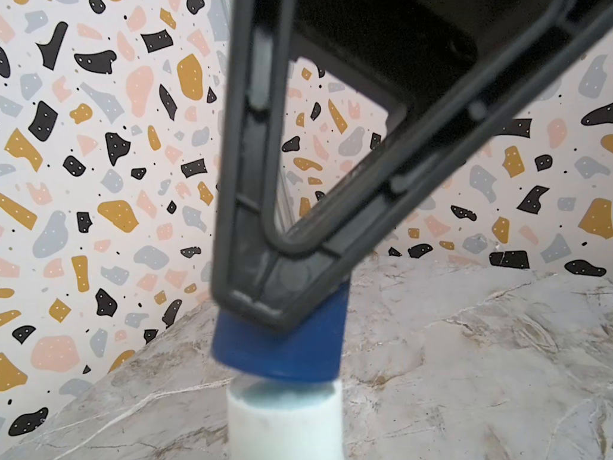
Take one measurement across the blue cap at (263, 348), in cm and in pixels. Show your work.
True size ≈ 2.5 cm
Edge pixels: (216, 360), (344, 329)
Apparent size = √((344 − 216)² + (360 − 329)²) = 132 px
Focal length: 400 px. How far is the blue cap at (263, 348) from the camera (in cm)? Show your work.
Distance from the camera = focal length × true size ÷ apparent size = 400 × 2.5 ÷ 132 = 7.6 cm
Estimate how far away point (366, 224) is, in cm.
6.8
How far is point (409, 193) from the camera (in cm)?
6.7
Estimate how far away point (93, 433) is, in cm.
49.3
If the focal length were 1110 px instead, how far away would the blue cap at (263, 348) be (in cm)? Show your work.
Distance from the camera = focal length × true size ÷ apparent size = 1110 × 2.5 ÷ 132 = 21.0 cm
